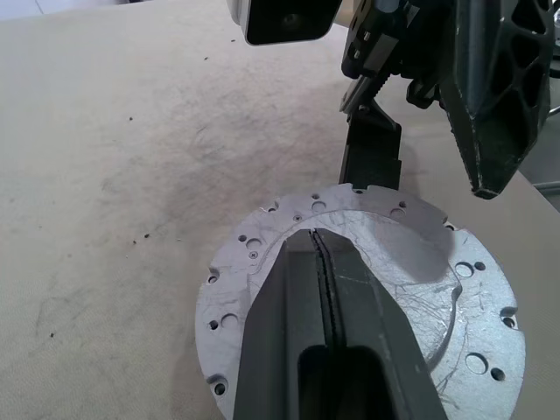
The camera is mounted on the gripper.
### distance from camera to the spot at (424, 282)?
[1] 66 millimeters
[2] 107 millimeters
[2]

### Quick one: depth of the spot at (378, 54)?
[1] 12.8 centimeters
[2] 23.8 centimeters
[1]

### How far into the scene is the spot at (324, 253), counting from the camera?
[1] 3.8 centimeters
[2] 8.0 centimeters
[2]

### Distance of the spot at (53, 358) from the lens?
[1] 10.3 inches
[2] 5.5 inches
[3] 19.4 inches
[2]

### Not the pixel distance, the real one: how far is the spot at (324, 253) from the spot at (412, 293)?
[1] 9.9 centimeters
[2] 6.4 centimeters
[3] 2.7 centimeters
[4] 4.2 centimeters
[4]

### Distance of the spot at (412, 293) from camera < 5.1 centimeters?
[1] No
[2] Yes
[1]

